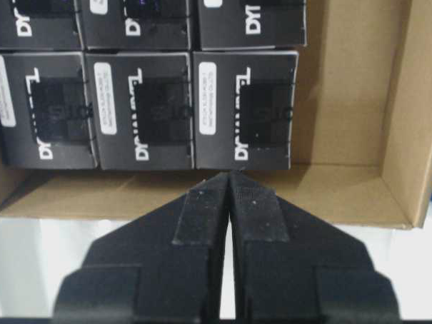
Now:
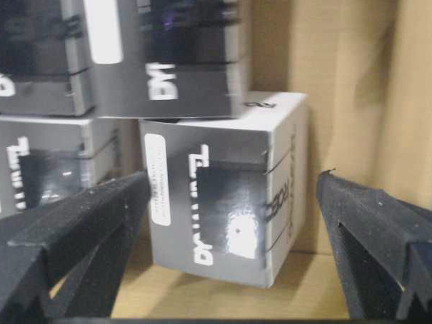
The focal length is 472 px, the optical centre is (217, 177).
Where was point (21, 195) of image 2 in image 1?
[135, 116]
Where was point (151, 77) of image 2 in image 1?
[247, 16]
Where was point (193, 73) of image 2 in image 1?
[277, 13]
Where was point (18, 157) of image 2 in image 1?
[134, 85]
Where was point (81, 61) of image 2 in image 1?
[190, 7]
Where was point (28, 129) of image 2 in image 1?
[147, 61]
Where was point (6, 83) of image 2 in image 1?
[135, 25]
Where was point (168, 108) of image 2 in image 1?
[257, 40]
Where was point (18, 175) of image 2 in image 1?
[133, 100]
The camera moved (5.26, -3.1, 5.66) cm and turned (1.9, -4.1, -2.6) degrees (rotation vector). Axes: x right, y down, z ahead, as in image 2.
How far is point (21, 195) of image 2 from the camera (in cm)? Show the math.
Same point in image 1: (135, 116)
Lens distortion: small
With the camera's turn undone = (135, 116) rotated by (-1.9, 4.1, 2.6) degrees = (172, 130)
Disparity in x = 172 - 21 = 151 px
Pixels from centre = 172 - 217 = -45 px
Depth = (focal length * move right - pixels from centre * move ahead) / disparity = (472 * 5.26 - (-45) * 5.66) / 151 = (2482.72 - (-254.7)) / 151 = 2737.42 / 151 = 18.1 cm
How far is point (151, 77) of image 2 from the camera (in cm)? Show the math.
Same point in image 1: (247, 16)
Lens distortion: small
With the camera's turn undone = (247, 16) rotated by (-1.9, 4.1, 2.6) degrees = (288, 34)
Disparity in x = 288 - 151 = 137 px
Pixels from centre = 288 - 217 = 71 px
Depth = (focal length * move right - pixels from centre * move ahead) / disparity = (472 * 5.26 - 71 * 5.66) / 137 = (2482.72 - 401.86) / 137 = 2080.86 / 137 = 15.2 cm
